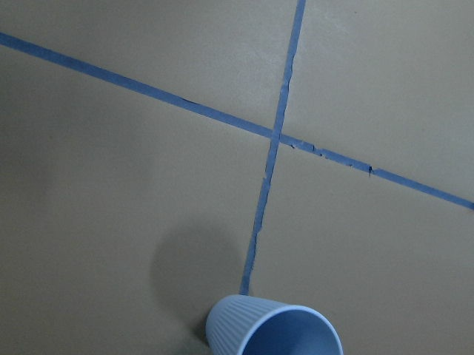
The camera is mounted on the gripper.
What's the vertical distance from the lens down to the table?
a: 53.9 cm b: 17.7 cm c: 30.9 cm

c

